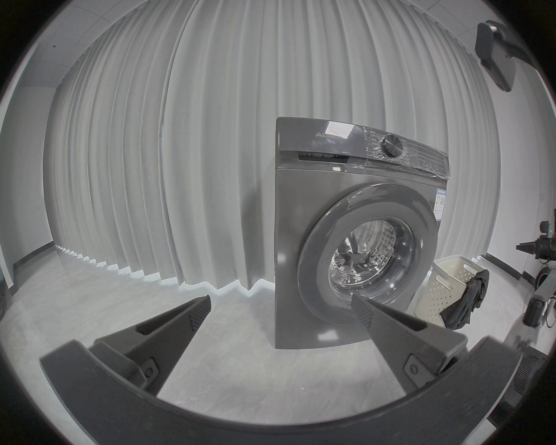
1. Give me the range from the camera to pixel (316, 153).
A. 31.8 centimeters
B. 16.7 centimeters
A
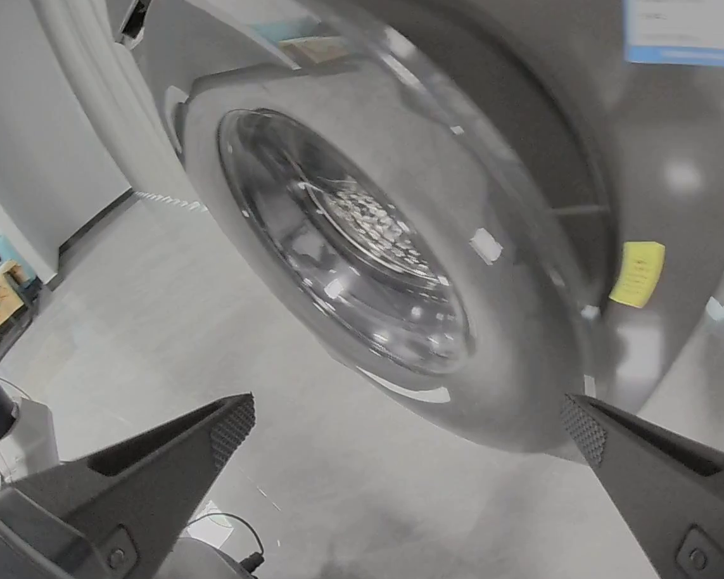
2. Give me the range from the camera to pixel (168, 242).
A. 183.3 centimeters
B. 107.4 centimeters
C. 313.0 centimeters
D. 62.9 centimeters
A
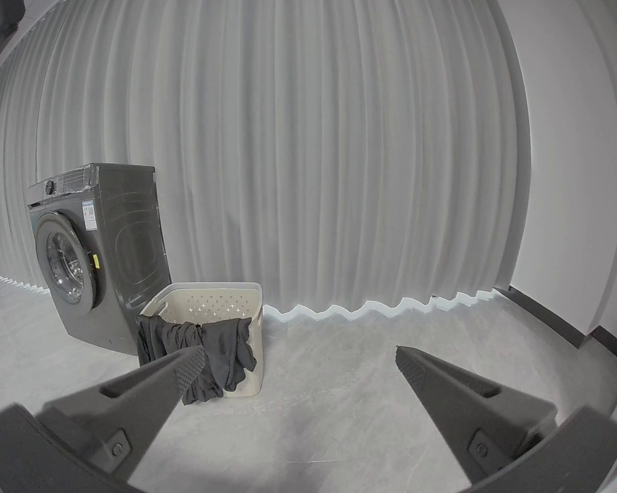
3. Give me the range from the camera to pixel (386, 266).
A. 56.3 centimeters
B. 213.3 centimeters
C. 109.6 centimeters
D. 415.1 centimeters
C
